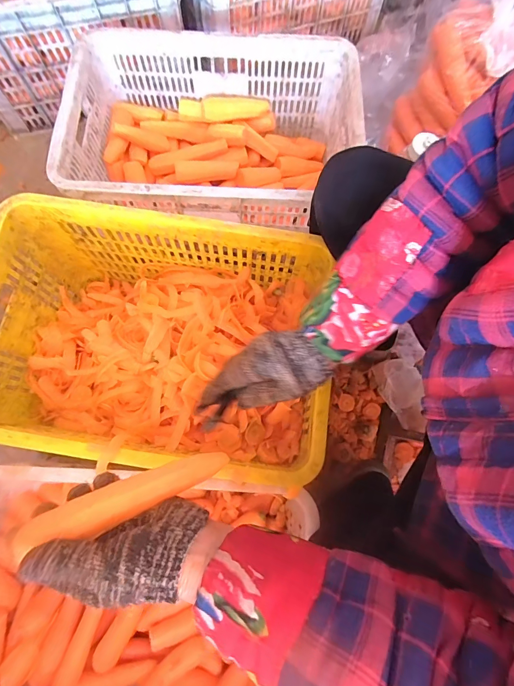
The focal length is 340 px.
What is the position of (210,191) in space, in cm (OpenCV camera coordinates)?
(-7.6, -24.6, 55.6)

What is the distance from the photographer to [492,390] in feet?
0.73

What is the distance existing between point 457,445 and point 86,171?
2.417ft

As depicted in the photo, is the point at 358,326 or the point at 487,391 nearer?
the point at 487,391

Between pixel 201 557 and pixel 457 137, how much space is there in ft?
1.19

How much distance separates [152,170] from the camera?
75.0 centimetres

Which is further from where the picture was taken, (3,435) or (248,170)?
(248,170)

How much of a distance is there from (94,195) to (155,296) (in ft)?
0.63

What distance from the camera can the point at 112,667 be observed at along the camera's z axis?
0.49 metres

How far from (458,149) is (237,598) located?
0.36m

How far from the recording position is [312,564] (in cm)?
24.4

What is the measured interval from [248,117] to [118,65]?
278 millimetres

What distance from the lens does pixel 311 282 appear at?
2.063 ft

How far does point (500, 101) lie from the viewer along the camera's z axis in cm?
23.4

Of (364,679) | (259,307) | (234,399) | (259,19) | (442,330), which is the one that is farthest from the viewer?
(259,19)

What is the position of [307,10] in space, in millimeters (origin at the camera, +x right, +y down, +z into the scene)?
(130, -861, 893)

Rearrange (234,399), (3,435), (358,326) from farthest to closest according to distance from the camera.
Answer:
(3,435)
(234,399)
(358,326)

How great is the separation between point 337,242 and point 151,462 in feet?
1.22

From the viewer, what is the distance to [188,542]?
0.25 m

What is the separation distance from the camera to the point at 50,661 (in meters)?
0.48

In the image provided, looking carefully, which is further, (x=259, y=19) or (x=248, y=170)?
(x=259, y=19)

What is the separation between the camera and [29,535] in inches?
9.39

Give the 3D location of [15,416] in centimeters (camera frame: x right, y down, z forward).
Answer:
(-41.6, 12.7, 58.5)
